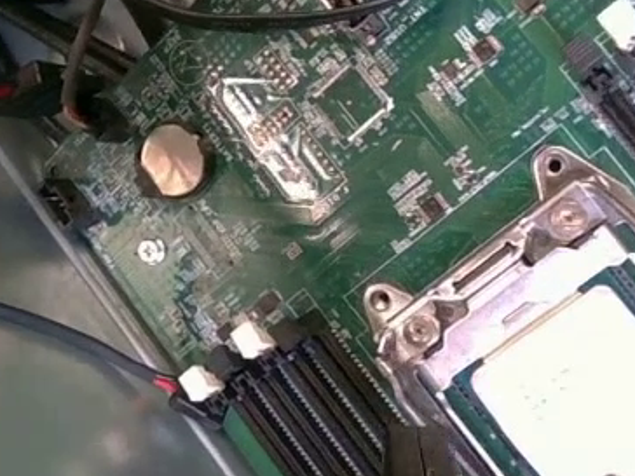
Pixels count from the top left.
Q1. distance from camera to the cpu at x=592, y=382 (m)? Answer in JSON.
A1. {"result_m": 0.16}

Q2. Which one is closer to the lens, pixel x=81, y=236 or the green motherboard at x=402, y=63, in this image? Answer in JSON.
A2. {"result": "green motherboard at x=402, y=63"}

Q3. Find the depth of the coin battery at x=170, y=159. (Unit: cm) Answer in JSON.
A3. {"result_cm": 20}

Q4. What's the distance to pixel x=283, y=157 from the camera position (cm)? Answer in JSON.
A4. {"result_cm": 19}

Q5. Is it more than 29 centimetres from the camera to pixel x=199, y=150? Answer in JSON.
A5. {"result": false}

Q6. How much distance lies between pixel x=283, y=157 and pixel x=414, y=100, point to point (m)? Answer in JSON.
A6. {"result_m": 0.04}

